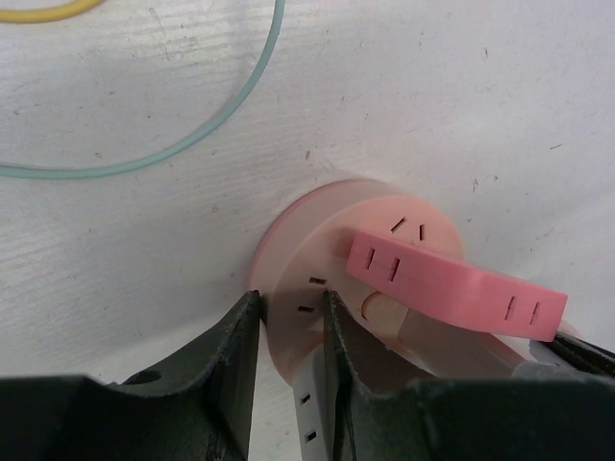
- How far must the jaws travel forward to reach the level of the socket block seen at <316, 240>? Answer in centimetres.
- 1.2 centimetres
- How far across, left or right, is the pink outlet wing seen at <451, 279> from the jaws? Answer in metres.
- right: 0.045 metres
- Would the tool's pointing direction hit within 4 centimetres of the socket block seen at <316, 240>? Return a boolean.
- true
